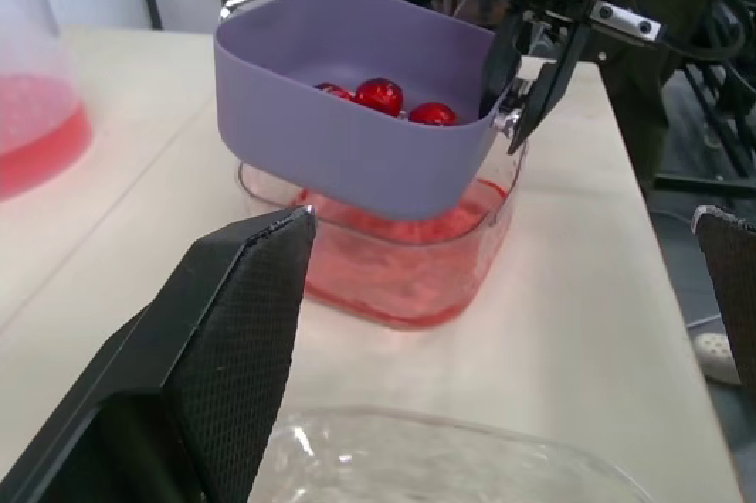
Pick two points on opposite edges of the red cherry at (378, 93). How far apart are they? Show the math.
Physical size ≈ 2.8 cm
Edge pixels: (359, 86), (402, 102)
Size in pixels = sqrt((402 - 359)^2 + (102 - 86)^2) = 46 px
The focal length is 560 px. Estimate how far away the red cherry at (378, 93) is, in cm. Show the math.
Depth = focal length * physical size / size in pixels = 560 * 2.8 / 46 = 34.1 cm
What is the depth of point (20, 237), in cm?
36.7
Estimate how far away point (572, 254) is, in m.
0.381
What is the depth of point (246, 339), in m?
0.070
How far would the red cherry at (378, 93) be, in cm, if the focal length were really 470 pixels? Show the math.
Depth = focal length * physical size / size in pixels = 470 * 2.8 / 46 = 28.6 cm
